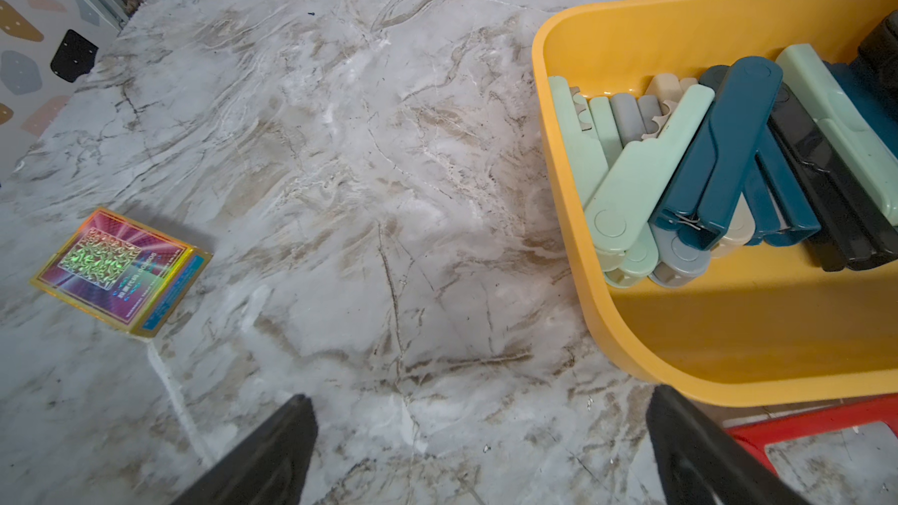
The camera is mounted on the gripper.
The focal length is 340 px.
[request] Which one's closer to the fingers, the red pruning pliers located at 857,421 or the small purple card box located at 122,269?
1: the small purple card box
2: the red pruning pliers
[reply] 2
